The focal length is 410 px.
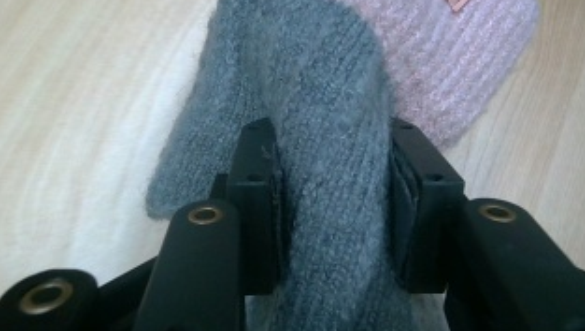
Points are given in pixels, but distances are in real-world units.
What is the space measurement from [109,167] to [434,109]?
0.13 m

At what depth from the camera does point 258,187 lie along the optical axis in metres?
0.07

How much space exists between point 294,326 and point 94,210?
12.5cm

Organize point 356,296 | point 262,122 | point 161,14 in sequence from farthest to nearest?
point 161,14 > point 262,122 > point 356,296

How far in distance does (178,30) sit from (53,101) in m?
0.07

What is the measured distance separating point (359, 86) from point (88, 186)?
0.442ft

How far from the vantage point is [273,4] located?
100mm

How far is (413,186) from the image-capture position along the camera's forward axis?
0.251 feet

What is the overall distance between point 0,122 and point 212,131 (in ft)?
0.41

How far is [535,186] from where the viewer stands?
171mm

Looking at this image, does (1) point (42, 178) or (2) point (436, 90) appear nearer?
(2) point (436, 90)

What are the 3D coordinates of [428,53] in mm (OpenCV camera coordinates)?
(36, -30, 106)

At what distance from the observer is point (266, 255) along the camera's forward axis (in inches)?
3.06

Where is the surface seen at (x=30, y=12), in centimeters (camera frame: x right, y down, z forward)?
(-12.6, -7.4, 19.4)

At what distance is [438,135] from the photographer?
116mm

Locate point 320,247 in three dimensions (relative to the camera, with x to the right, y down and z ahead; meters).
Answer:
(0.005, 0.016, 0.077)

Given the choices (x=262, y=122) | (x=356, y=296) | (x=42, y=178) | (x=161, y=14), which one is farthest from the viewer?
(x=161, y=14)

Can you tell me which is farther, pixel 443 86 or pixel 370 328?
pixel 443 86

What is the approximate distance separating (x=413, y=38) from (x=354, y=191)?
0.05 metres

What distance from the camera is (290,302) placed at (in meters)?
0.08

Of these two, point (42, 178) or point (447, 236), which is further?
point (42, 178)

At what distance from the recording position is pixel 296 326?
0.08m

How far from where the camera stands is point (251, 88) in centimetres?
10.6
